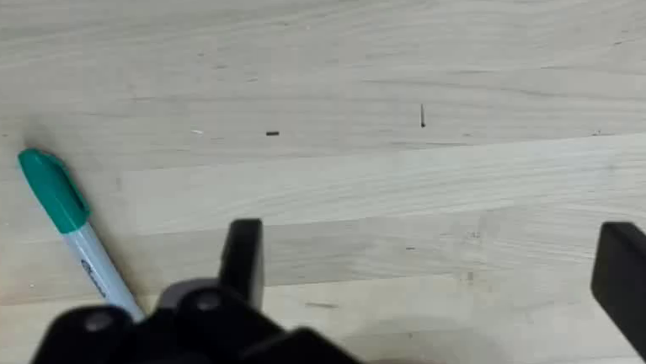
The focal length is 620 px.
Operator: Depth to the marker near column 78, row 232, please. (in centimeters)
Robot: approx. 35.4 centimeters
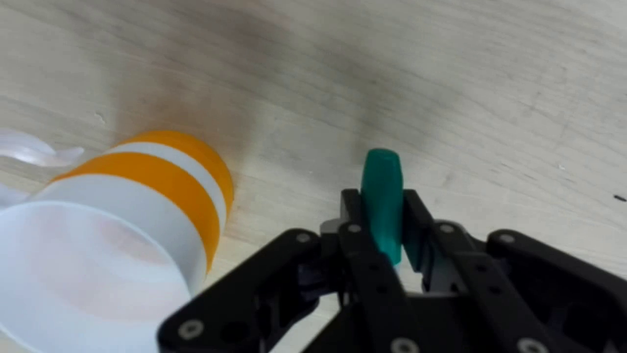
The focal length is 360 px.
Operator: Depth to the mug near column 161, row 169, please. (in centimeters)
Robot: approx. 14.3 centimeters
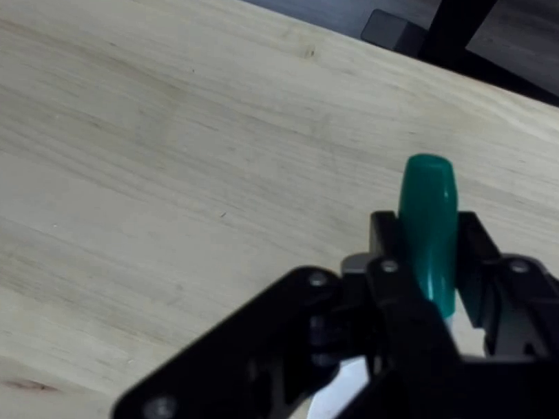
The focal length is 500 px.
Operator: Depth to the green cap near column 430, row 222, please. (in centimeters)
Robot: approx. 15.3 centimeters
